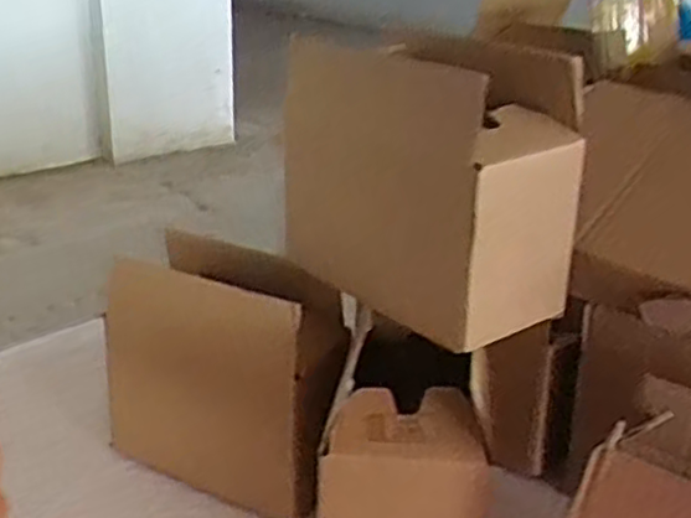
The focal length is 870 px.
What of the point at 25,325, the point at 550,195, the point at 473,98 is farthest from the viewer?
the point at 25,325

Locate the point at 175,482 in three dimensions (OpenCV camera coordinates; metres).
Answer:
(-0.128, 0.168, 0.646)

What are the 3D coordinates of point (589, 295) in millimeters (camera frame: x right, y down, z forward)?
(162, 24, 582)

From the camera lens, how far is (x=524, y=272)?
51.8 cm

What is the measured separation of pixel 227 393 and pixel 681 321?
297 millimetres

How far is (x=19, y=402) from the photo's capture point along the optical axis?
734mm

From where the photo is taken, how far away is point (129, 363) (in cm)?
64.3

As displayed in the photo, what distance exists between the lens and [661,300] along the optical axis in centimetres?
53.2

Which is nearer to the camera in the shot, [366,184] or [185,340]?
[366,184]

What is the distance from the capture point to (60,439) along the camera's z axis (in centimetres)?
69.3

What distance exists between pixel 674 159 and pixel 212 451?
396 mm

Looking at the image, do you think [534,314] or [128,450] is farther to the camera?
[128,450]

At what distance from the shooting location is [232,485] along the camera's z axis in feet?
2.031

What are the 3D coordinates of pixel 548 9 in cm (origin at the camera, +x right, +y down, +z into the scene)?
(29.0, -35.6, 124.8)

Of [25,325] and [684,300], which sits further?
[25,325]

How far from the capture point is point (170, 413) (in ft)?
2.084

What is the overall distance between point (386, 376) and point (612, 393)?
16.6 centimetres

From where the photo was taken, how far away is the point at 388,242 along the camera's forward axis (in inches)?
21.66

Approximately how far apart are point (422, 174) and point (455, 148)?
1.44 inches

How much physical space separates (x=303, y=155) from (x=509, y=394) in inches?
9.48

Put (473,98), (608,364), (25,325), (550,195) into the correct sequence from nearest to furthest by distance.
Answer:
(473,98), (550,195), (608,364), (25,325)

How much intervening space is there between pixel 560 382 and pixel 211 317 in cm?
25.6

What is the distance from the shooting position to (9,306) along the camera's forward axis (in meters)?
2.627
